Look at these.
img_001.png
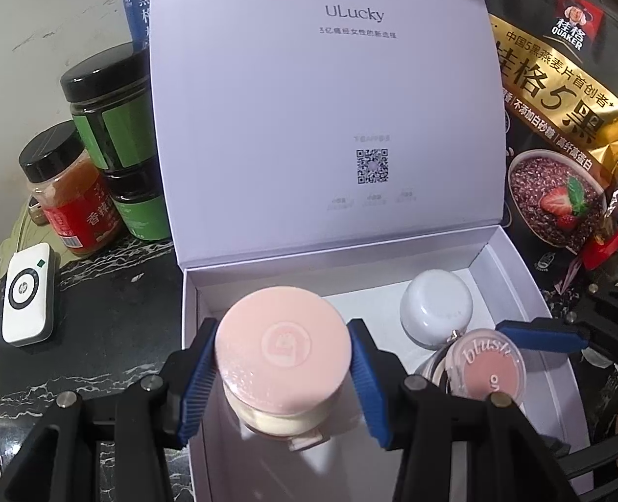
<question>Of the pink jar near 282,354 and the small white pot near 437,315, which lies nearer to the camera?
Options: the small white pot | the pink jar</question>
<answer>the pink jar</answer>
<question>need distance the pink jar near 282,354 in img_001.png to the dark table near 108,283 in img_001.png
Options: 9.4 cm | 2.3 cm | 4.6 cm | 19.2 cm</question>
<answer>19.2 cm</answer>
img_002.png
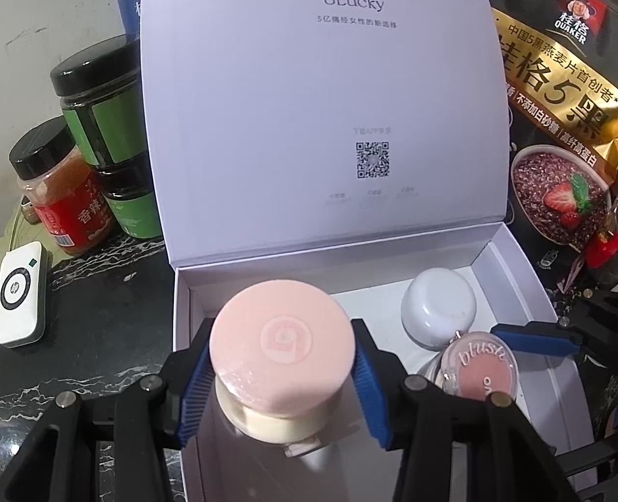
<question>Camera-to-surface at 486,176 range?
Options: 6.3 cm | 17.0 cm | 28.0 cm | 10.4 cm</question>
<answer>17.0 cm</answer>
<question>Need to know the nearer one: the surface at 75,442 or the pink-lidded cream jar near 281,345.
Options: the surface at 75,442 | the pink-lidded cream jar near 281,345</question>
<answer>the surface at 75,442</answer>
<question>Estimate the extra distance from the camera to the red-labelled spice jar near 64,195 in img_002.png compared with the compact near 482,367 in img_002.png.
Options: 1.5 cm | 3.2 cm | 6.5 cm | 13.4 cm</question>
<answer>3.2 cm</answer>
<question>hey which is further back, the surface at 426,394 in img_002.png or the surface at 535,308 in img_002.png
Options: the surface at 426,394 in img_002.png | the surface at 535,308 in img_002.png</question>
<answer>the surface at 535,308 in img_002.png</answer>
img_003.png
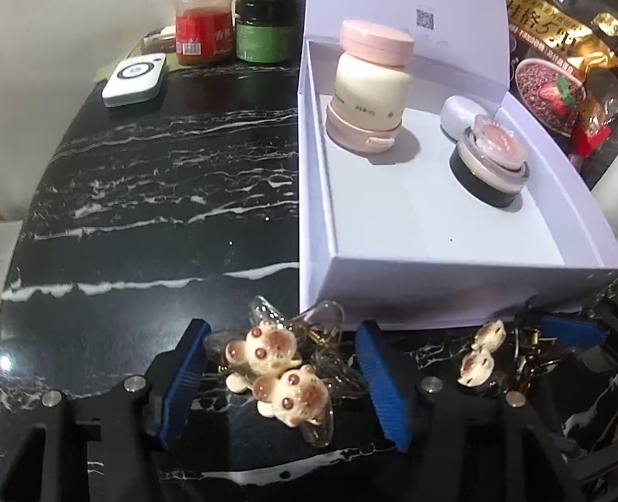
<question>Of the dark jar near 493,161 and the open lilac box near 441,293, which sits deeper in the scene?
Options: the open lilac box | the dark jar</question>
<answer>the dark jar</answer>
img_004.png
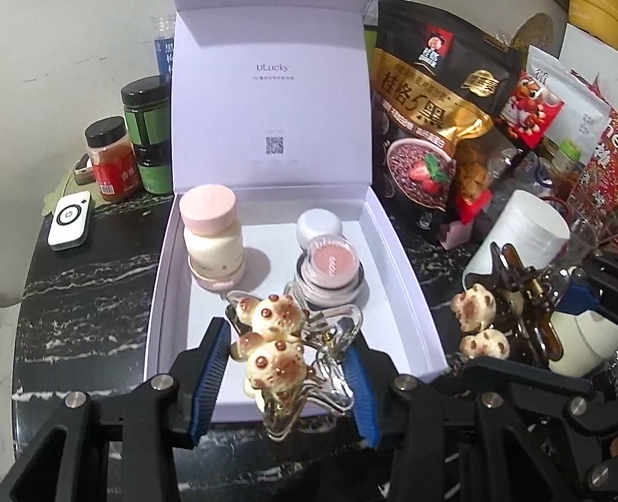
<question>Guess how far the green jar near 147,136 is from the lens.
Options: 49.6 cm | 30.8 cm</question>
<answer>30.8 cm</answer>
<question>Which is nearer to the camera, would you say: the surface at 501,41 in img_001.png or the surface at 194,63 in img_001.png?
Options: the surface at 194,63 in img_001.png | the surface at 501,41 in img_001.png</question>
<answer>the surface at 194,63 in img_001.png</answer>
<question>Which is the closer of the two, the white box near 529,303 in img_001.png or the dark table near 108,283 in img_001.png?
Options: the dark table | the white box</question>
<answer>the white box</answer>
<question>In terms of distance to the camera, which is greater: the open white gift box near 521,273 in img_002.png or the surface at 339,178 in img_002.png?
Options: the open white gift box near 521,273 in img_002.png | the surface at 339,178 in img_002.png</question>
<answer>the open white gift box near 521,273 in img_002.png</answer>
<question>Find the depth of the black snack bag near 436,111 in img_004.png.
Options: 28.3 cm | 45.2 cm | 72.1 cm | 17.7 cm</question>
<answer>28.3 cm</answer>
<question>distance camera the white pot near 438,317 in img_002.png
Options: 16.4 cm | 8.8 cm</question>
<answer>16.4 cm</answer>
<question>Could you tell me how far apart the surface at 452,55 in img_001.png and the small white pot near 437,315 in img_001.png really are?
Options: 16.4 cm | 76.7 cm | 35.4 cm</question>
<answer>16.4 cm</answer>
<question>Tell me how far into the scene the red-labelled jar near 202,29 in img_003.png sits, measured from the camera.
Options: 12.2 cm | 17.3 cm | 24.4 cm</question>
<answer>24.4 cm</answer>
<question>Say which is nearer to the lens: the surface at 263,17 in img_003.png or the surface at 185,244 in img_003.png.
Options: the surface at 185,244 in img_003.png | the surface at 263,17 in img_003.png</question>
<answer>the surface at 185,244 in img_003.png</answer>
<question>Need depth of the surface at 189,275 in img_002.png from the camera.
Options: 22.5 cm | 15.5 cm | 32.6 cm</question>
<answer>15.5 cm</answer>
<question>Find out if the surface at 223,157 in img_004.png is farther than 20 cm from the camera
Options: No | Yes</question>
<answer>Yes</answer>
